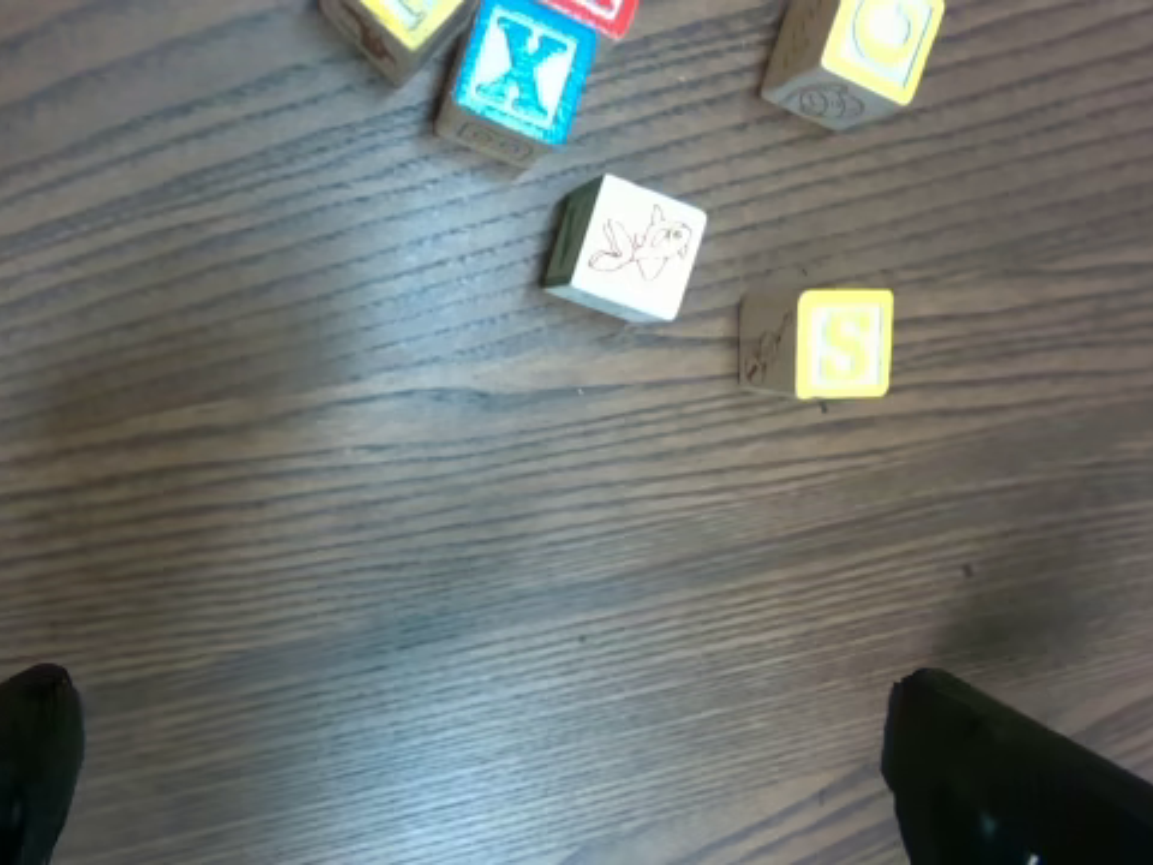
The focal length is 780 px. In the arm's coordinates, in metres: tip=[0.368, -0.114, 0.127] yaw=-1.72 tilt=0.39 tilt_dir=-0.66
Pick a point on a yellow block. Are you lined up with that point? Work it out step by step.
Yellow block: at (841, 313)
Spot straight below the gripper: (378, 493)
Offset right in the picture ≈ 0.124 m
Offset up in the picture ≈ 0.053 m
Picture right, in the arm's axes = (cos(yaw), sin(yaw)) = (cos(-1.72), sin(-1.72)) = (-0.149, -0.989)
Picture up, in the arm's axes = (-sin(yaw), cos(yaw)) = (0.989, -0.149)
Move = offset right × picture right + offset up × picture up = 0.124 × (-0.149, -0.989) + 0.053 × (0.989, -0.149) = (0.034, -0.131) m
Target = tip + move = (0.368, -0.114) + (0.034, -0.131) = (0.402, -0.245) m
Distance to move = √(0.034² + (-0.131)²) = 0.135 m
Lined up (within 0.02 m)? 0.135 ≥ 0.02, so no
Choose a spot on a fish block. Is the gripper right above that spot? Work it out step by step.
Fish block: at (851, 46)
Spot straight below the gripper: (378, 493)
Offset right in the picture ≈ 0.122 m
Offset up in the picture ≈ 0.124 m
Picture right, in the arm's axes = (cos(yaw), sin(yaw)) = (cos(-1.72), sin(-1.72)) = (-0.149, -0.989)
Picture up, in the arm's axes = (-sin(yaw), cos(yaw)) = (0.989, -0.149)
Move = offset right × picture right + offset up × picture up = 0.122 × (-0.149, -0.989) + 0.124 × (0.989, -0.149) = (0.104, -0.139) m
Target = tip + move = (0.368, -0.114) + (0.104, -0.139) = (0.472, -0.253) m
Distance to move = √(0.104² + (-0.139)²) = 0.174 m
Lined up (within 0.02 m)? 0.174 ≥ 0.02, so no
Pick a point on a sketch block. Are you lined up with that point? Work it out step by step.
Sketch block: at (628, 239)
Spot straight below the gripper: (378, 493)
Offset right in the picture ≈ 0.061 m
Offset up in the picture ≈ 0.071 m
Picture right, in the arm's axes = (cos(yaw), sin(yaw)) = (cos(-1.72), sin(-1.72)) = (-0.149, -0.989)
Picture up, in the arm's axes = (-sin(yaw), cos(yaw)) = (0.989, -0.149)
Move = offset right × picture right + offset up × picture up = 0.061 × (-0.149, -0.989) + 0.071 × (0.989, -0.149) = (0.061, -0.071) m
Target = tip + move = (0.368, -0.114) + (0.061, -0.071) = (0.429, -0.185) m
Distance to move = √(0.061² + (-0.071)²) = 0.094 m
Lined up (within 0.02 m)? 0.094 ≥ 0.02, so no
